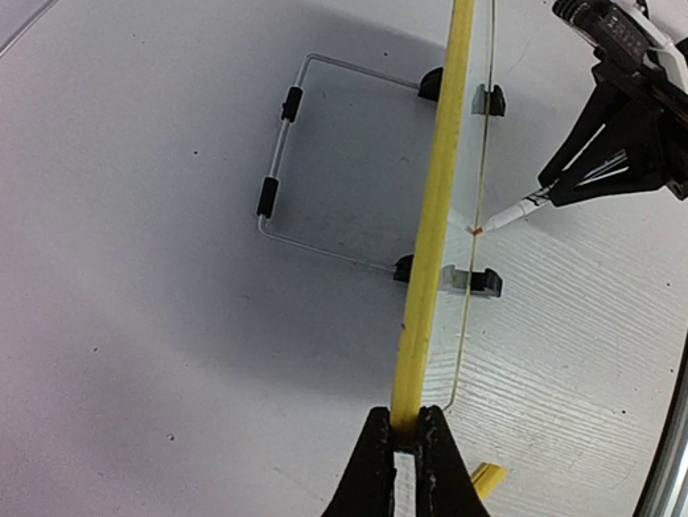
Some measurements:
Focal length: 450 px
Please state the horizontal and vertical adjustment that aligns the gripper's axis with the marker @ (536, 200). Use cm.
8.0cm to the right / 3.7cm down
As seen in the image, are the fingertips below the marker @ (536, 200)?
yes
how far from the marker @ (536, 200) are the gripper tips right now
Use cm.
approx. 20.8cm
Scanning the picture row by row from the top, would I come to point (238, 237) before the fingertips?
yes
